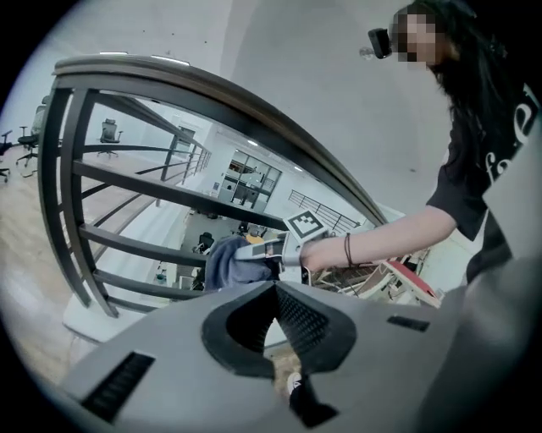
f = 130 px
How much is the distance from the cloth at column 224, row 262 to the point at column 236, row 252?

35mm.

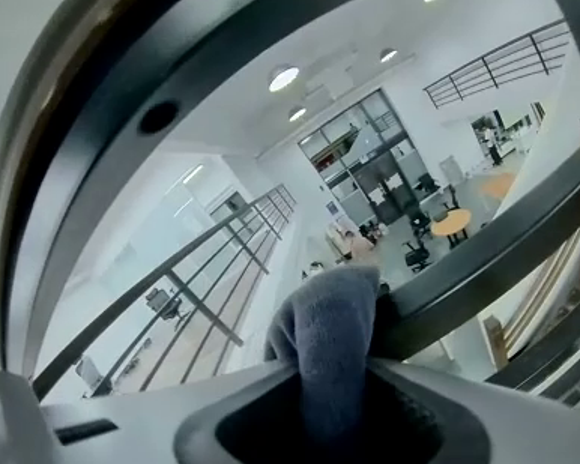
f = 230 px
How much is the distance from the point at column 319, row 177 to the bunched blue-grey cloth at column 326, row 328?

8762mm.

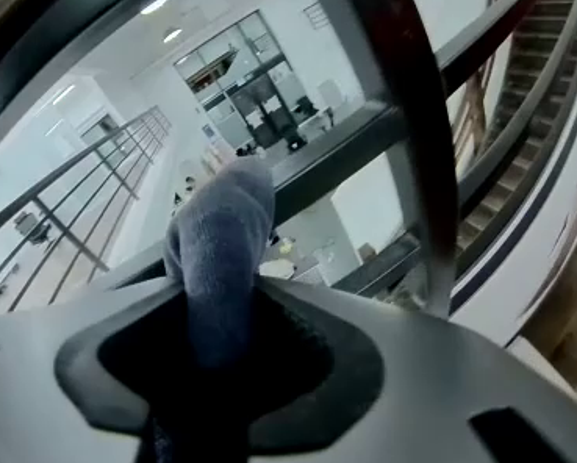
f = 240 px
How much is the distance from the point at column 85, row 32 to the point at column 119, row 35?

6692mm.

